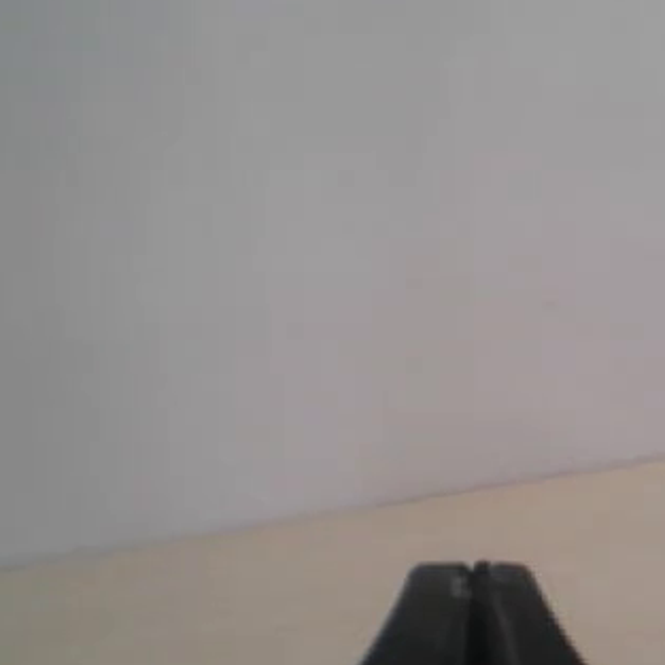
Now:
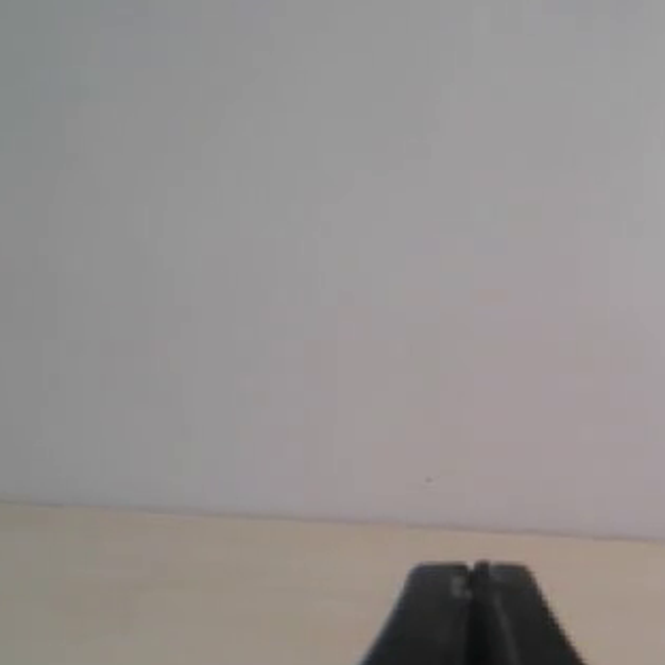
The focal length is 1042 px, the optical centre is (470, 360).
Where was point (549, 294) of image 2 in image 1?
[389, 256]
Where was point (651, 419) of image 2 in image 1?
[517, 359]
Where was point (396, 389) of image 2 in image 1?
[258, 383]
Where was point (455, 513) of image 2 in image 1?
[346, 492]
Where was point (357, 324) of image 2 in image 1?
[202, 326]
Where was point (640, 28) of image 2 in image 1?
out of view
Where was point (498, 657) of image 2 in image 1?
on the gripper
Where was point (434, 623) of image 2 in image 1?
on the gripper
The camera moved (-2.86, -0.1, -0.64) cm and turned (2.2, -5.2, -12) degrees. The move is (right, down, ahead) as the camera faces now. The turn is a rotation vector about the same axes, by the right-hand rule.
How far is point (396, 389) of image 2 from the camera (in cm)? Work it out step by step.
Same point in image 1: (258, 383)
Lens distortion: small
Corrected for the turn = (258, 383) rotated by (-2.2, 5.2, 12) degrees = (350, 388)
Shift in x = 350 - 396 = -46 px
Pixels from centre = 350 - 470 = -120 px
Depth = (focal length × move right - pixels from centre × move ahead) / shift = (1042 × (-2.86) - (-120) × (-0.64)) / (-46) = (-2980.12 - 76.8) / (-46) = -3056.92 / (-46) = 66.5 cm
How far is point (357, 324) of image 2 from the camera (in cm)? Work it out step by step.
Same point in image 1: (202, 326)
Lens distortion: small
Corrected for the turn = (202, 326) rotated by (-2.2, 5.2, 12) degrees = (309, 322)
Shift in x = 309 - 357 = -48 px
Pixels from centre = 309 - 470 = -161 px
Depth = (focal length × move right - pixels from centre × move ahead) / shift = (1042 × (-2.86) - (-161) × (-0.64)) / (-48) = (-2980.12 - 103.04) / (-48) = -3083.16 / (-48) = 64.2 cm
